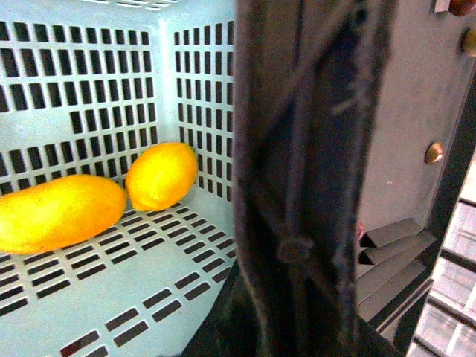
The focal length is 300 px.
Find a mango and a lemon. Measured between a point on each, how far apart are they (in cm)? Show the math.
Mango: at (56, 213), depth ~ 24.0 cm
Lemon: at (161, 175), depth ~ 29.0 cm
Offset across the image ~ 8.0 cm
Depth offset = 29.0 - 24.0 = 5.0 cm
Total distance = sqrt(offset across the image**2 + depth offset**2) = sqrt(8.0**2 + 5.0**2) = 9.4 cm
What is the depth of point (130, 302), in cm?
22.4
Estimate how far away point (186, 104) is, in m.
0.309
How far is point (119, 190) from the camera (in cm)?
28.8
